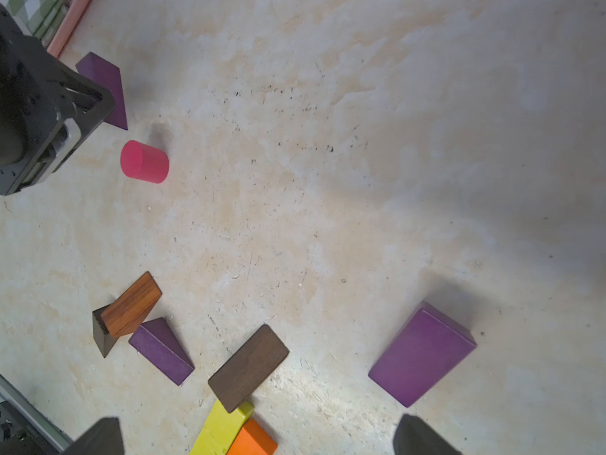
Which is the closer of the two, the purple block at 431,345 or the dark brown block at 250,365?
purple block
Could you tell me how long the dark brown block at 250,365 is in the real world, in mm?
64
